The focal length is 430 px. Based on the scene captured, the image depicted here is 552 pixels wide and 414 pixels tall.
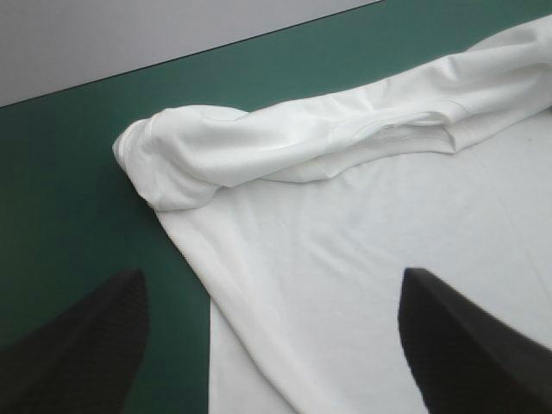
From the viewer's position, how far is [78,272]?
1.249 feet

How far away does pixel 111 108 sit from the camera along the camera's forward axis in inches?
17.53

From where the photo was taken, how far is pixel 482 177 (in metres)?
0.44

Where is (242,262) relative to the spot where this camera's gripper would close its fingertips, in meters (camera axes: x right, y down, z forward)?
(-0.028, 0.037, 0.260)

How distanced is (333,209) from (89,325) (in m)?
0.34

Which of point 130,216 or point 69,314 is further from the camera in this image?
point 130,216

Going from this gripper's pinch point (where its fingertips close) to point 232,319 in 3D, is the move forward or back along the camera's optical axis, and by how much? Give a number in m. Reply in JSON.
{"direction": "forward", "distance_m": 0.243}

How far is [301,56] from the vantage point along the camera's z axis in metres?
0.48

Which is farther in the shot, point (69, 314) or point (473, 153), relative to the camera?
point (473, 153)

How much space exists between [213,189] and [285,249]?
3.51 inches

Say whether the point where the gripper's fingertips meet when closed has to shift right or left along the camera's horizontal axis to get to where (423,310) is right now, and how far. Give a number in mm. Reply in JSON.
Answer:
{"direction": "right", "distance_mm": 35}

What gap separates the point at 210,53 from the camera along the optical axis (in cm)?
47.8

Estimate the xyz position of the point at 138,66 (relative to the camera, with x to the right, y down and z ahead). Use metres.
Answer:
(-0.145, -0.129, 0.465)

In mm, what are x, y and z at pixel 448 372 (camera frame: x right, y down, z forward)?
(37, 40, 92)

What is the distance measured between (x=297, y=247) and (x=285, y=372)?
0.10 m

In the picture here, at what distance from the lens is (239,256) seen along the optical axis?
383mm

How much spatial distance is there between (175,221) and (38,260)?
123 millimetres

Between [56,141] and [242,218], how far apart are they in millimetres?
203

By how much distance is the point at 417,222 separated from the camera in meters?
0.41

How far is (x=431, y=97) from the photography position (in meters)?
0.45

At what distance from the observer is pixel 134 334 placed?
10.9cm

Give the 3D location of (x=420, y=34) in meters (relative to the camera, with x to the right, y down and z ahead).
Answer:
(0.174, -0.179, 0.505)

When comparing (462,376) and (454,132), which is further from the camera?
(454,132)

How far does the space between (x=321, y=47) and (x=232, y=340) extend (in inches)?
13.00

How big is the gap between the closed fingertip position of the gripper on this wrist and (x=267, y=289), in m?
0.26
